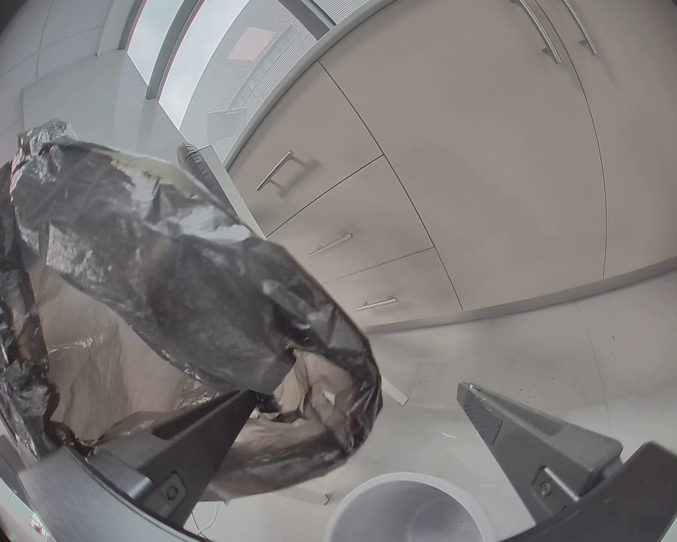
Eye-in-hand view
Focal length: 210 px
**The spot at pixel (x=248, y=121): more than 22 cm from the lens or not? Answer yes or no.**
yes

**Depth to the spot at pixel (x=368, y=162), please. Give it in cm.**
38.7 cm

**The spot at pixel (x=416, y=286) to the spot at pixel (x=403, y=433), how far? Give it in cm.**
39.5 cm

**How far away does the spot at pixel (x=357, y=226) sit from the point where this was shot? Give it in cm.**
49.3 cm

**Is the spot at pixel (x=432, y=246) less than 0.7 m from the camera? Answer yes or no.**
yes

